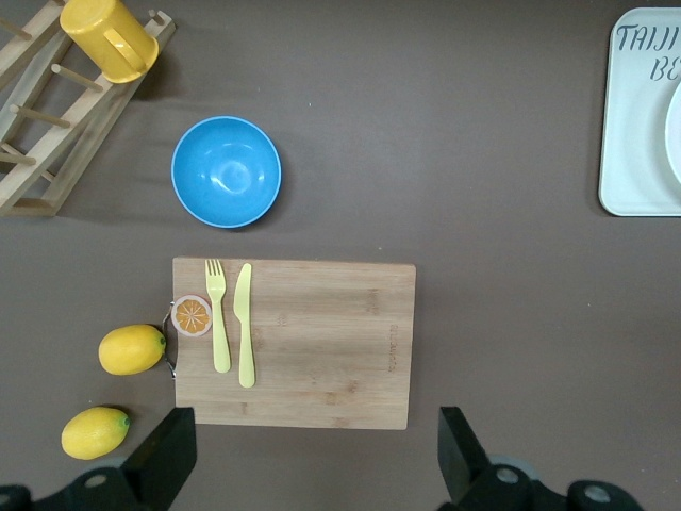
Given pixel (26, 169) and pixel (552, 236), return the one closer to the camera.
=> Pixel (26, 169)
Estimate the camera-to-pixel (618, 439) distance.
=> 23.6 inches
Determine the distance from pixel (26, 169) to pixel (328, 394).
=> 18.2 inches
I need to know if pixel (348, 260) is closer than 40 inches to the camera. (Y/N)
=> Y
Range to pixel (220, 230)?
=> 22.2 inches
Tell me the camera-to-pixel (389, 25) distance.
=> 21.0 inches
